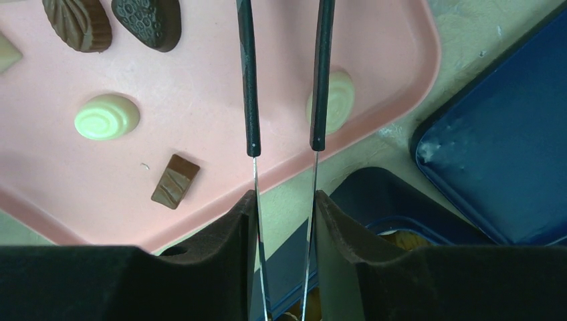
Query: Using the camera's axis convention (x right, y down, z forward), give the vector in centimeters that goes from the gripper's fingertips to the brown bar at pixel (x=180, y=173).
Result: -7.0, -1.0, 4.2
